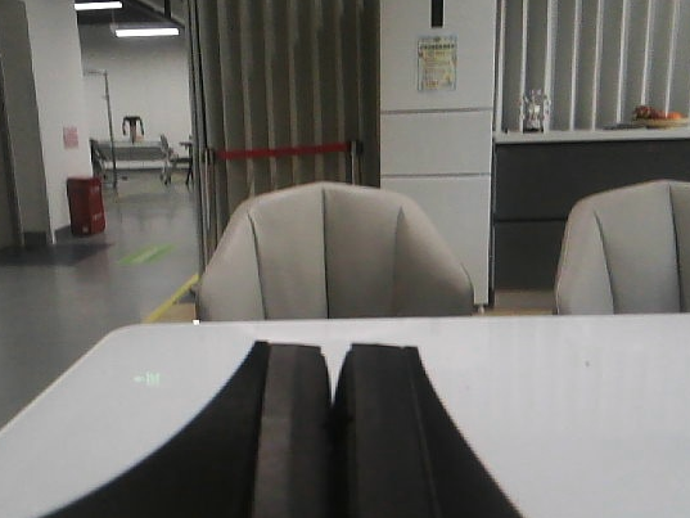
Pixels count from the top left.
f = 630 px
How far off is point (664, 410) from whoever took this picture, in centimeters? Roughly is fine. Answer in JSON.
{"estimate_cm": 62}
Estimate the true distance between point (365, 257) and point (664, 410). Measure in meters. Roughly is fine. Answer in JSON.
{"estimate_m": 0.65}
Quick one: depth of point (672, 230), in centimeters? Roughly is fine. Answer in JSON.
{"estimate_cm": 111}
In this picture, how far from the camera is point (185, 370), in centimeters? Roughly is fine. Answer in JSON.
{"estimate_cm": 76}
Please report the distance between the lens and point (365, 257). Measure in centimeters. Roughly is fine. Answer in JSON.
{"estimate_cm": 119}
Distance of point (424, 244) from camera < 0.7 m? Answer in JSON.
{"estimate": false}
